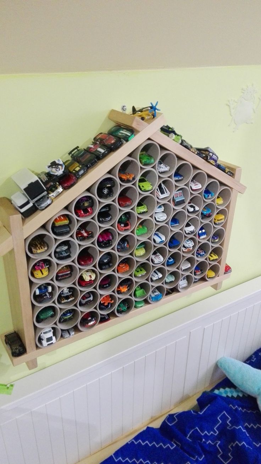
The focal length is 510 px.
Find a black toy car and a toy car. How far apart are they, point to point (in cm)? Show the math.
Black toy car: pixel (83, 157), depth ~ 94.3 cm
Toy car: pixel (109, 141), depth ~ 94.5 cm
Offset across the image ~ 5.5 cm
Depth offset = 94.5 - 94.3 = 0.2 cm
Total distance = sqrt(offset across the image**2 + depth offset**2) = sqrt(5.5**2 + 0.2**2) = 5.5 cm
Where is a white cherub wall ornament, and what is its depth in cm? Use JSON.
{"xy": [244, 107], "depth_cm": 124.6}
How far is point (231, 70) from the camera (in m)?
1.172
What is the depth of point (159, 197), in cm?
104.1
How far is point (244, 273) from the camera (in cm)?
154.5
